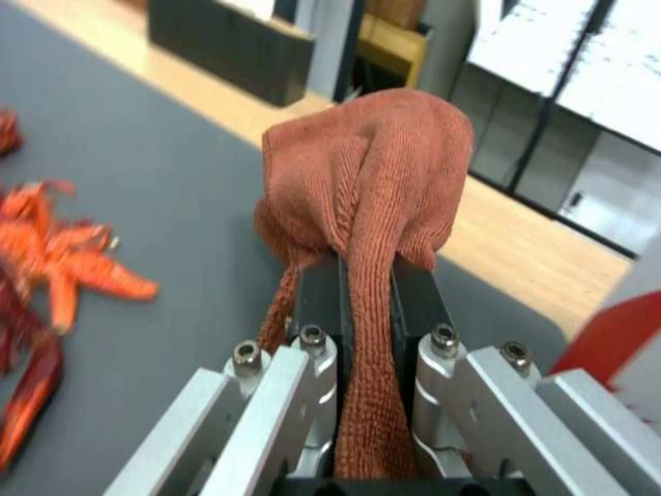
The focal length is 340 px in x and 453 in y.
1. From where this photo was taken, how far away is the spot at pixel column 165, row 63, in cm? Round it. Use a full sentence.
The camera sees the spot at pixel column 165, row 63 at a depth of 41cm.
2. Say the depth of the spot at pixel column 67, row 125. I need it in cm. Round it. Use a full sentence.
The camera's distance to the spot at pixel column 67, row 125 comes out to 26cm.
3. please estimate depth for the spot at pixel column 80, row 444
I need it in cm. Round it. Use a full sentence.
The spot at pixel column 80, row 444 appears at a camera distance of 13cm.
4. Nearer to camera: the spot at pixel column 337, row 350, or the spot at pixel column 81, row 468? Use a full sentence.
In the comparison between the spot at pixel column 337, row 350 and the spot at pixel column 81, row 468, the closer to the camera is the spot at pixel column 337, row 350.
5. Between the spot at pixel column 71, row 221 and the spot at pixel column 377, row 458, what's closest to the camera? Use a full sentence.
Of the two, the spot at pixel column 71, row 221 and the spot at pixel column 377, row 458, the one nearest the camera is the spot at pixel column 377, row 458.
6. How far is the spot at pixel column 377, row 458 from the spot at pixel column 337, row 350, in cm? Round it. Use a full sentence.
The estimated distance from the spot at pixel column 337, row 350 to the spot at pixel column 377, row 458 is 3cm.
